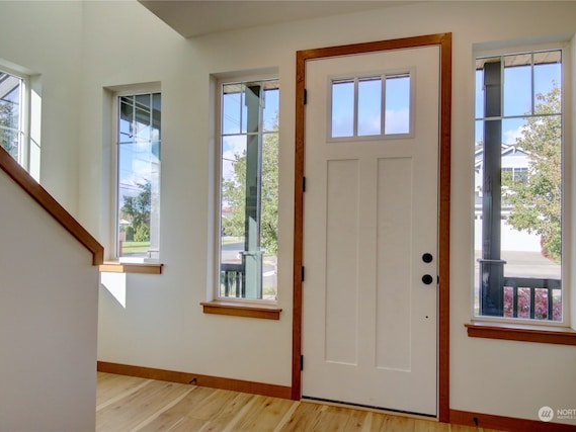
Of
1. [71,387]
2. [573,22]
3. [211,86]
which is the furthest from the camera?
[211,86]

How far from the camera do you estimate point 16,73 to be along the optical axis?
113 inches

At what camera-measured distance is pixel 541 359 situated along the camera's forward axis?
226 centimetres

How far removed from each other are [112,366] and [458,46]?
3465mm

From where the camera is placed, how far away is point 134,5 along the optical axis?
3.08 metres

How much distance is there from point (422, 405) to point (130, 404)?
6.32 ft

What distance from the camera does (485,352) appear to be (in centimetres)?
233

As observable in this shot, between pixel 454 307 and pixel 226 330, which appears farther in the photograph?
pixel 226 330

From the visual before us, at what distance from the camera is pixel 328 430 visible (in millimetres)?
2273

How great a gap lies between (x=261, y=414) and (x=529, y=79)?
2.72 m

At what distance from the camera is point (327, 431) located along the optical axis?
2261mm

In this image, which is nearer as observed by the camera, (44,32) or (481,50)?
(481,50)

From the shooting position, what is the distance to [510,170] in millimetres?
2426

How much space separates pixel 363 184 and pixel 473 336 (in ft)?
3.81

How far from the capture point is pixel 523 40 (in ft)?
7.66

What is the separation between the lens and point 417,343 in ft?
8.01

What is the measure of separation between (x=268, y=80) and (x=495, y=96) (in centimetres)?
156

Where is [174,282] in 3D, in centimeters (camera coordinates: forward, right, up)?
(296, -88, -52)

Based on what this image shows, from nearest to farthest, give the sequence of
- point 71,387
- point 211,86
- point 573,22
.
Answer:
point 71,387, point 573,22, point 211,86

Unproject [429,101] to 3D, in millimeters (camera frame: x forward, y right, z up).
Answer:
(2449, 909, 734)

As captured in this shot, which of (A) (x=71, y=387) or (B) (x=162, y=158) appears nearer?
(A) (x=71, y=387)

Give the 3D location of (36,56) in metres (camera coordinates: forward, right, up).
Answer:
(2.90, -1.90, 1.21)

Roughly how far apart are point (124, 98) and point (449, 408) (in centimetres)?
340
